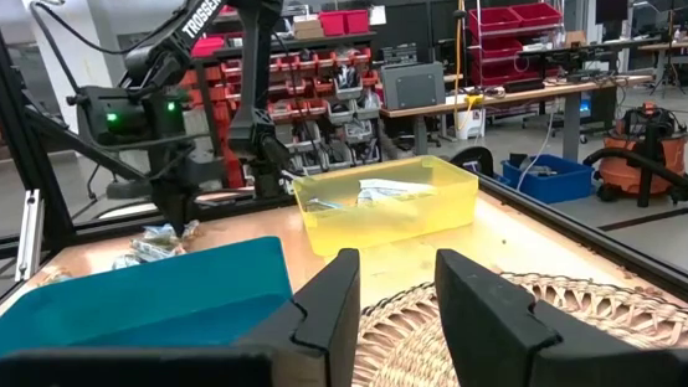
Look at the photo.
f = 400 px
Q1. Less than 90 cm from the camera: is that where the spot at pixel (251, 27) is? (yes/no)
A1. Yes.

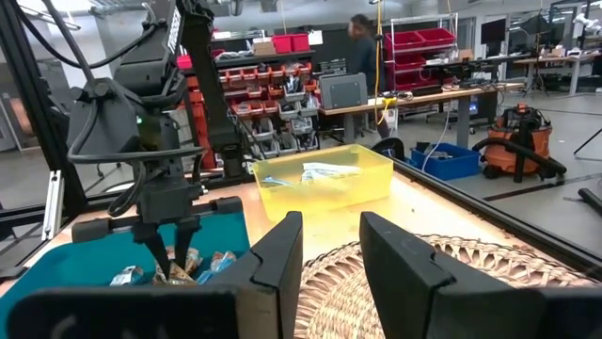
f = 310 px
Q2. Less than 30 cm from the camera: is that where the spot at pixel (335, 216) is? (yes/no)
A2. No.

